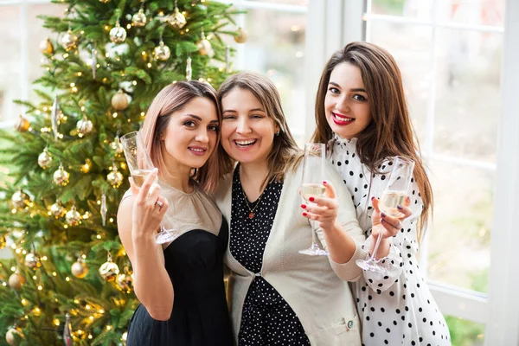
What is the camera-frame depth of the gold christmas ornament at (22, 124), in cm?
275.6
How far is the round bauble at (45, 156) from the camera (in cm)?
272.7
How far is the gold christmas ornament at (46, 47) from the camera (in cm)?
279.7
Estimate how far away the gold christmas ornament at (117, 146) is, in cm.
266.4
